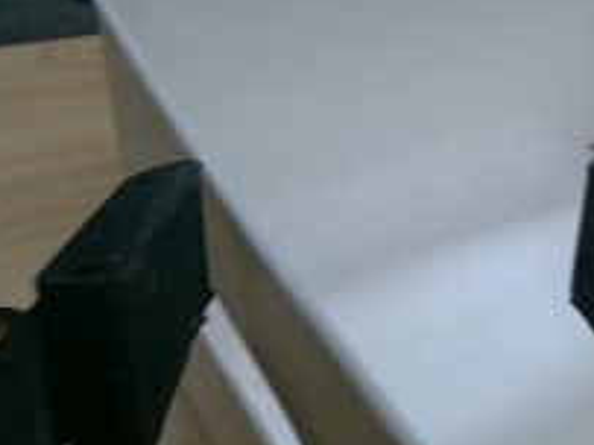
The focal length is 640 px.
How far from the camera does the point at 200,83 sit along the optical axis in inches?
8.96

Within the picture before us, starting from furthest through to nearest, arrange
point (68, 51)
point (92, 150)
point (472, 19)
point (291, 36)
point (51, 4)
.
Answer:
1. point (51, 4)
2. point (68, 51)
3. point (92, 150)
4. point (472, 19)
5. point (291, 36)

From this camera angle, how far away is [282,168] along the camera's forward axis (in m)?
0.269

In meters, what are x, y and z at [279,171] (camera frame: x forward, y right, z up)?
(0.269, -0.007, 0.022)

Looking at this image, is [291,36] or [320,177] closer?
[291,36]

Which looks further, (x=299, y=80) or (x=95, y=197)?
(x=95, y=197)

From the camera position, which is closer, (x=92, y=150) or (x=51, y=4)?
(x=92, y=150)

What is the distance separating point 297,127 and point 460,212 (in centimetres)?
9.5

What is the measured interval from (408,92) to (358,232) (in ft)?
0.218

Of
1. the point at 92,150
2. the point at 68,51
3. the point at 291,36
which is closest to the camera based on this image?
the point at 291,36

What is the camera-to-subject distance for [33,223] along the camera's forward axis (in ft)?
0.916

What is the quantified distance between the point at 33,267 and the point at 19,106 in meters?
0.102

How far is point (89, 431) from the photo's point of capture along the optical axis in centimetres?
8.2

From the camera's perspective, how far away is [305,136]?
0.266 m

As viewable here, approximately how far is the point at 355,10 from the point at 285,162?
68mm

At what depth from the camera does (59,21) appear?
1.526 m

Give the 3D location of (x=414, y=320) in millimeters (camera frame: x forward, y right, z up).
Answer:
(260, 49, -40)

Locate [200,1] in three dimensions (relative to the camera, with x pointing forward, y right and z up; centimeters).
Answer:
(20.9, -3.1, 7.1)

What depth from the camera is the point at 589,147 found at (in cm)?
32.9

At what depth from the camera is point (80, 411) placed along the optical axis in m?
0.081

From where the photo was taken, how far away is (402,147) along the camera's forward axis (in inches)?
11.62

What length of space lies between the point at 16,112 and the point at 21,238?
8.1 centimetres

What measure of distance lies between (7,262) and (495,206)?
0.220 metres
